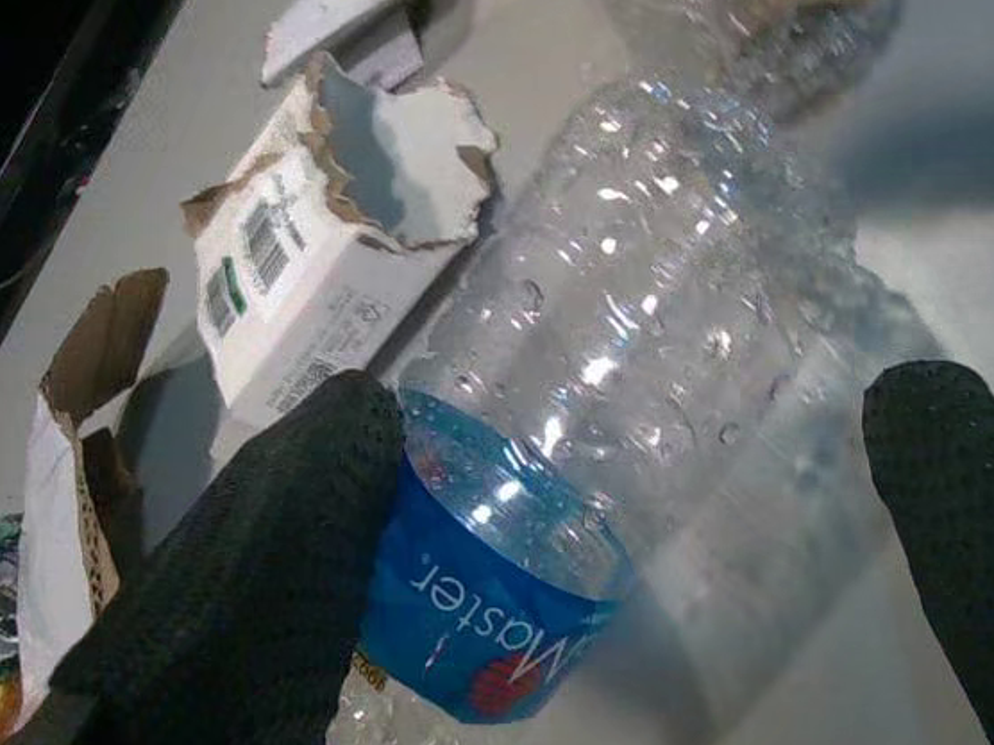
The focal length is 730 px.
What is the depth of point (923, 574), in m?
0.083
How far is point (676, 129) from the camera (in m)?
0.116
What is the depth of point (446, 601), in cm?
9.3
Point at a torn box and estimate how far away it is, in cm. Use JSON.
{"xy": [315, 190], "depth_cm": 16.6}
